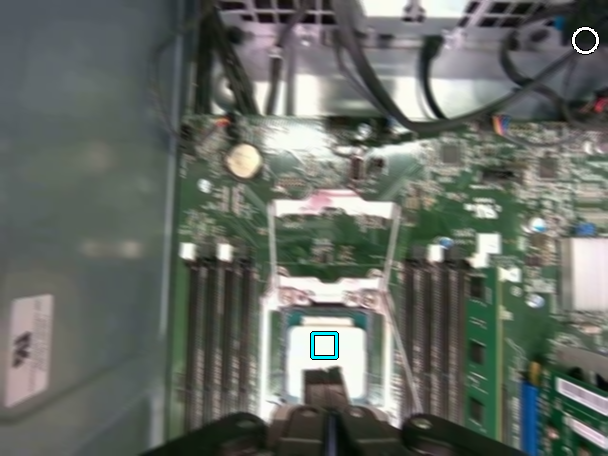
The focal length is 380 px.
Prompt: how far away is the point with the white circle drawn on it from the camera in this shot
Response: 17.8 centimetres

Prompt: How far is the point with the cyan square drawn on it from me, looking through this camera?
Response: 20.9 centimetres

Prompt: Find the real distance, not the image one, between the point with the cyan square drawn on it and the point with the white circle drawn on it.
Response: 20.0 centimetres

